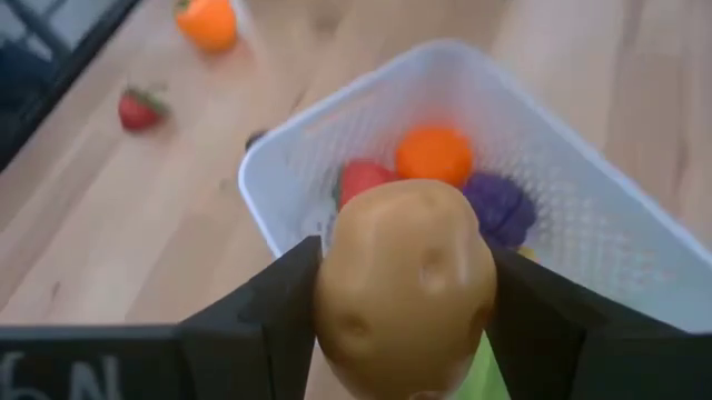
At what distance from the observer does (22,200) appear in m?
0.304

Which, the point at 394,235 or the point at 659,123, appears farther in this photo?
the point at 659,123

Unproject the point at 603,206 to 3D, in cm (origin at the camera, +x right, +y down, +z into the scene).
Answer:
(12.1, 0.4, 17.3)

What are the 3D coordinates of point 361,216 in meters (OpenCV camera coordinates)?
(0.001, 0.004, 0.083)

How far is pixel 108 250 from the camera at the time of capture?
27.5cm

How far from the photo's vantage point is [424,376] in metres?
0.078

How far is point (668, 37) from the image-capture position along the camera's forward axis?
0.978ft

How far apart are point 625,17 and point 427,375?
0.378 m

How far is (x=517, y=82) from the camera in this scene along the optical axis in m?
0.297

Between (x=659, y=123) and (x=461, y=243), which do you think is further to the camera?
(x=659, y=123)

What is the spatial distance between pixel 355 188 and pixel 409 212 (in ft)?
0.474

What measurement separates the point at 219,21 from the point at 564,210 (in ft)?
1.042

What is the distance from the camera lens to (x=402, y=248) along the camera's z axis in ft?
0.253

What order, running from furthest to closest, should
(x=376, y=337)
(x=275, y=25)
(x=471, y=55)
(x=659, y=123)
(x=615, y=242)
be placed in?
(x=275, y=25), (x=659, y=123), (x=471, y=55), (x=615, y=242), (x=376, y=337)

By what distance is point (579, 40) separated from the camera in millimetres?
308

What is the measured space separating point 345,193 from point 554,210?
122 millimetres

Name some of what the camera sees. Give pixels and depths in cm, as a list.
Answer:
- tan potato (406,288): 7.5 cm

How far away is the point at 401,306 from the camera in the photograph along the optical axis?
7.5 centimetres
